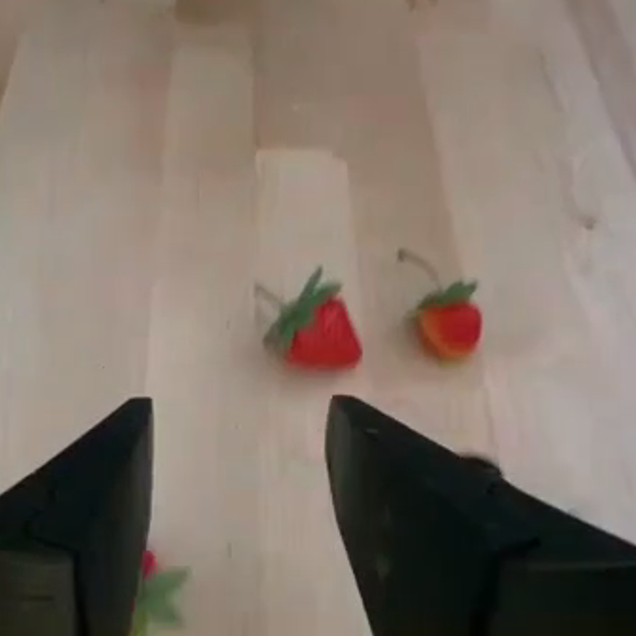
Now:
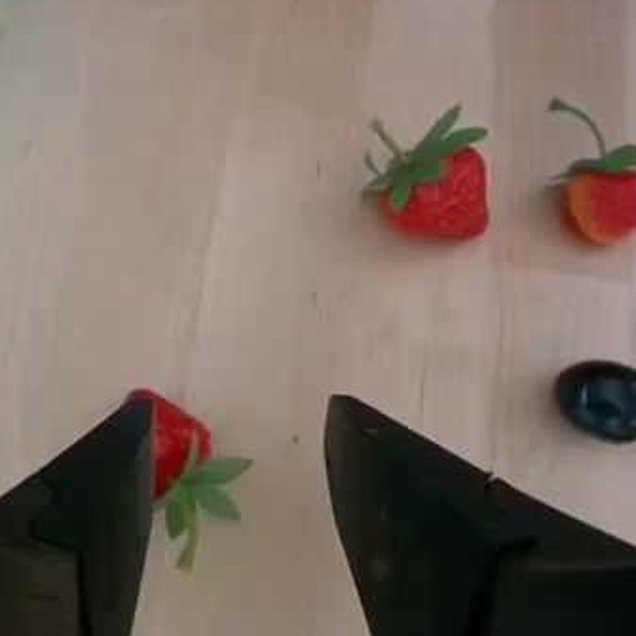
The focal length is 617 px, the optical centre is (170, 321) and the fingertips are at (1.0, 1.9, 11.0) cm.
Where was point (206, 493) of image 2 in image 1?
[154, 604]
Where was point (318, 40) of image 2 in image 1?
[215, 223]
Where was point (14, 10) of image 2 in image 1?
out of view
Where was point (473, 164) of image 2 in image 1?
[337, 311]
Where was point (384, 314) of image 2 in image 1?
[292, 436]
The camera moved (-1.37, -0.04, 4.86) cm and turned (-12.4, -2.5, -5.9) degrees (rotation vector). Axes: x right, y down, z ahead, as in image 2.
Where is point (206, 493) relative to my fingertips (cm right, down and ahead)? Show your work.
Same point in image 1: (154, 604)
Lens distortion: small
With the camera's turn undone = (154, 604) rotated by (12.4, 2.5, 5.9) degrees = (161, 453)
Disparity in x = 161 - 206 = -45 px
Pixels from centre = 161 - 170 = -9 px
Depth = (focal length * move right - pixels from centre * move ahead) / disparity = (617 * (-1.37) - (-9) * 4.86) / (-45) = (-845.29 - (-43.74)) / (-45) = -801.55 / (-45) = 17.8 cm
Right of the camera = (x - centre x) * depth / focal length = (206 - 170) * 17.8 / 617 = 1.0 cm
Down from the camera = (y - centre y) * depth / focal length = (493 - 321) * 17.8 / 617 = 5.0 cm
Offset = (right, down, depth) - fingertips = (1.0, 5.0, 17.8) - (1.0, 1.9, 11.0) = (0.0, 3.1, 6.8) cm
Is that point where the fingertips would close? no
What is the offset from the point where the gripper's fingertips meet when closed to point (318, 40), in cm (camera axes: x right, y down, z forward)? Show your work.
Same point in image 1: (215, 223)
Lens distortion: small
With the camera's turn undone = (215, 223) rotated by (12.4, 2.5, 5.9) degrees = (263, 85)
Disparity in x = 263 - 318 = -55 px
Pixels from centre = 263 - 170 = 93 px
Depth = (focal length * move right - pixels from centre * move ahead) / disparity = (617 * (-1.37) - 93 * 4.86) / (-55) = (-845.29 - 451.98) / (-55) = -1297.27 / (-55) = 23.6 cm
Right of the camera = (x - centre x) * depth / focal length = (318 - 170) * 23.6 / 617 = 5.7 cm
Down from the camera = (y - centre y) * depth / focal length = (40 - 321) * 23.6 / 617 = -10.7 cm
Offset = (right, down, depth) - fingertips = (5.7, -10.7, 23.6) - (1.0, 1.9, 11.0) = (4.7, -12.6, 12.6) cm
Is that point where the fingertips would close? no
